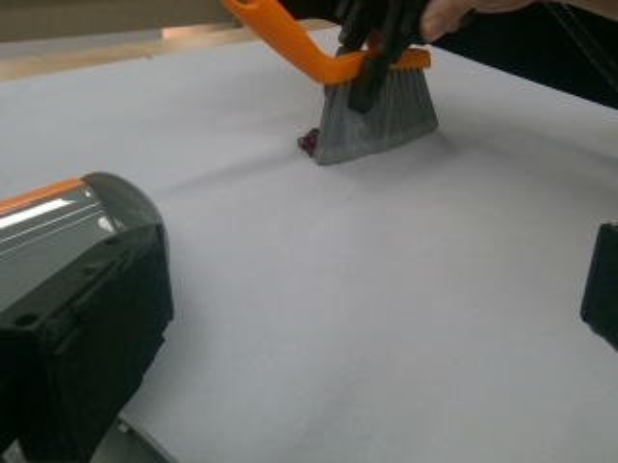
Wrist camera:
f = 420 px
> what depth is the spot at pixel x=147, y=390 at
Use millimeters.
167 millimeters
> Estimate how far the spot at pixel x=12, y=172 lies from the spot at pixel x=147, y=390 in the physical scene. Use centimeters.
18.0 centimeters
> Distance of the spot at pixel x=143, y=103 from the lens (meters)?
0.360 meters
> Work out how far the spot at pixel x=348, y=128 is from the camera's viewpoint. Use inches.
12.8 inches
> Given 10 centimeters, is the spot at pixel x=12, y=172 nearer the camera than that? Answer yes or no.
No
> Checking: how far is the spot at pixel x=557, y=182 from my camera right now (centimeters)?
34.4 centimeters
